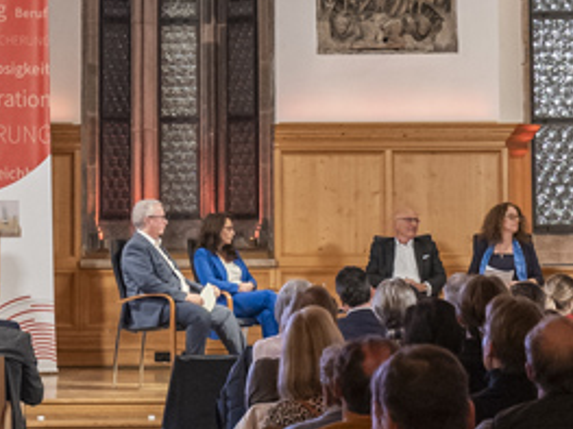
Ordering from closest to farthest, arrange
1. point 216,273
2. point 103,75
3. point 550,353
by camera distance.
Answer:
point 550,353
point 216,273
point 103,75

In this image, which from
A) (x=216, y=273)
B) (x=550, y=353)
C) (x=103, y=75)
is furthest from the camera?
(x=103, y=75)

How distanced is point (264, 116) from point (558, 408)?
8.17m

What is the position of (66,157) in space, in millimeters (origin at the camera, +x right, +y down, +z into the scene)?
(-1579, -406, 10988)

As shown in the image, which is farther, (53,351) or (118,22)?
(118,22)

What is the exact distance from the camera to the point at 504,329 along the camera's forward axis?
4.32m

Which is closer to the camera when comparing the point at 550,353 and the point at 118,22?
the point at 550,353

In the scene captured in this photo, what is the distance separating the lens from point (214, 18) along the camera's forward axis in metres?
12.0

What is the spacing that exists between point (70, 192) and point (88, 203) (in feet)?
1.48

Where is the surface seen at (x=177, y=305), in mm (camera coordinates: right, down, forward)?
(-656, 550, 9269)

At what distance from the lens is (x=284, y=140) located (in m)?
11.1

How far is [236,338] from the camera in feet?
30.2

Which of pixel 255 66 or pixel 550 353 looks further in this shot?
pixel 255 66

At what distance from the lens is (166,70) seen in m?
12.1

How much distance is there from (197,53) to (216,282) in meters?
2.95

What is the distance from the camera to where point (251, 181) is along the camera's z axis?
12.0m

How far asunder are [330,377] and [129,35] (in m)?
8.44

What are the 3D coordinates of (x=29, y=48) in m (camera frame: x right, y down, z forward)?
(-1.67, -1.08, 9.90)

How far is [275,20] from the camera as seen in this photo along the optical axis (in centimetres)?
1111

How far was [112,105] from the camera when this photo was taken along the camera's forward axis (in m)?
12.0

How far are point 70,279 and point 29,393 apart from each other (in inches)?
172

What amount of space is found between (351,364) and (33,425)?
5594 millimetres

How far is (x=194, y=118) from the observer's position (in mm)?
12072
